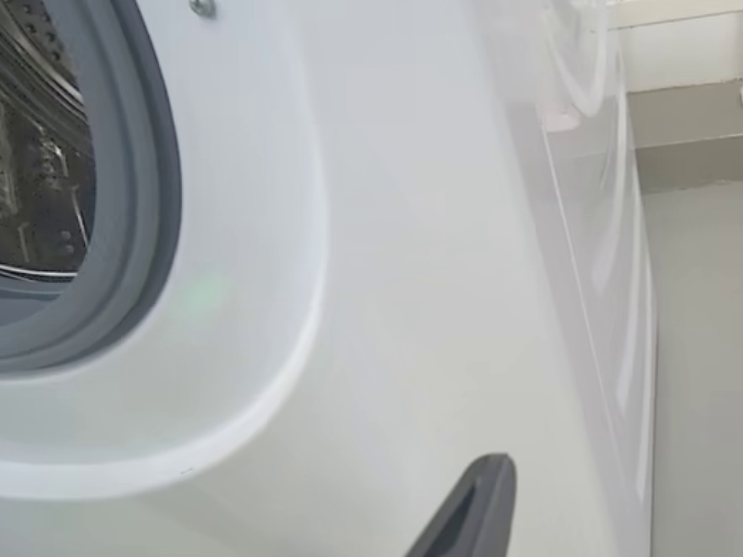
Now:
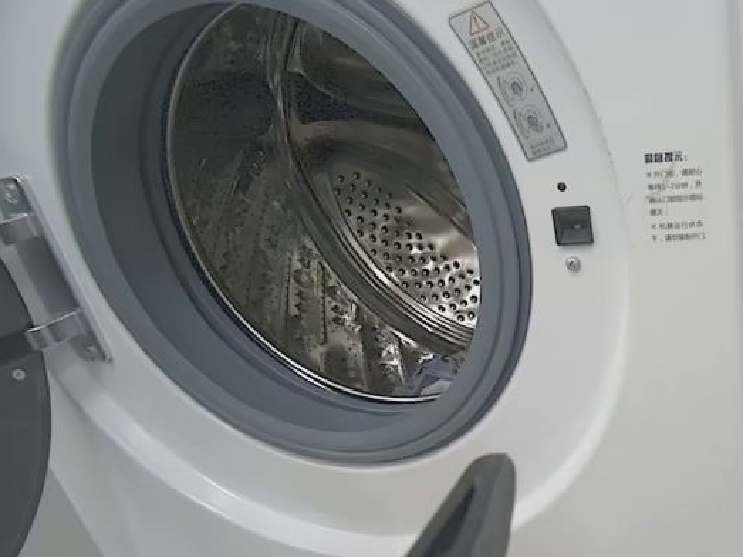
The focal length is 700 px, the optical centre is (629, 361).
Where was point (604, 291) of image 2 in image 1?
[262, 45]
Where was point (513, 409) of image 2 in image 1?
[207, 260]
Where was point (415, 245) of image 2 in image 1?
hidden
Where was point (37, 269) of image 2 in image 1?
out of view
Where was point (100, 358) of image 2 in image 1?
out of view
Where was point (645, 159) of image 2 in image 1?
out of view
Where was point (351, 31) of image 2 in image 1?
out of view
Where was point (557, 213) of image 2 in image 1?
out of view
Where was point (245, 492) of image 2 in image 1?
out of view
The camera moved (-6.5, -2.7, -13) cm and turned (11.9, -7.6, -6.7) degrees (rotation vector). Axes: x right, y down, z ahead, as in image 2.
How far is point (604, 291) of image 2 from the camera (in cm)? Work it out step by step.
Match in image 1: (262, 45)
Lens distortion: small
With the camera's turn undone = (262, 45) rotated by (-11.9, 7.6, 6.7) degrees = (420, 189)
Disparity in x = 420 - 604 = -184 px
Pixels from centre = 420 - 629 = -209 px
Depth = (focal length × move right - pixels from centre × move ahead) / disparity = (700 × (-6.5) - (-209) × (-13)) / (-184) = (-4550 - 2717) / (-184) = -7267 / (-184) = 39.5 cm
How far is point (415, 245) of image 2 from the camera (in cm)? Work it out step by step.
Match in image 1: hidden, so can't triangulate
Depth ≈ 73.7 cm
